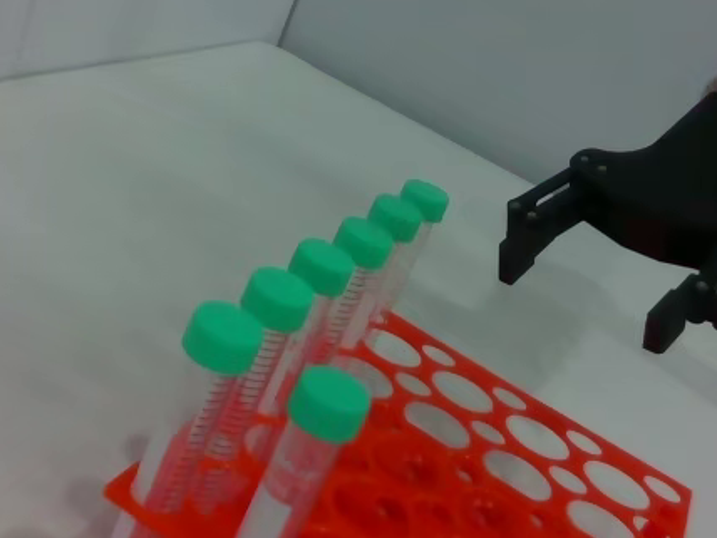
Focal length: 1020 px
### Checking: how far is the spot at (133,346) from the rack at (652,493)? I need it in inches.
about 9 inches

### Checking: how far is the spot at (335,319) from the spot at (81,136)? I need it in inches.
about 13 inches

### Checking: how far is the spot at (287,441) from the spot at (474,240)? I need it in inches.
about 19 inches

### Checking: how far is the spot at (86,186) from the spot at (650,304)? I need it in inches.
about 17 inches

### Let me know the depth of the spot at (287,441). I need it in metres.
about 0.27 metres

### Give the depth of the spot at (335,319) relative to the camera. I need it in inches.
about 15 inches

